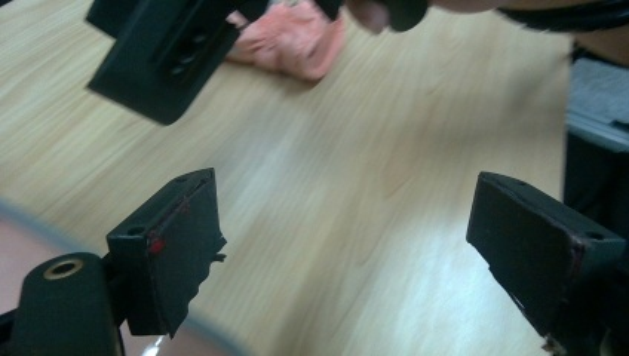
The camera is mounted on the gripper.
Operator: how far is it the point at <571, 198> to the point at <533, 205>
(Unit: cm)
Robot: About 29.3 centimeters, straight-line.
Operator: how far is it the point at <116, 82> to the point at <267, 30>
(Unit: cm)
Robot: About 23.6 centimeters, straight-line.
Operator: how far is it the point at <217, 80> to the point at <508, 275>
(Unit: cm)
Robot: About 29.5 centimeters, straight-line.
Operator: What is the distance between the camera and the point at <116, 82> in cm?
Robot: Its depth is about 8.6 centimeters.
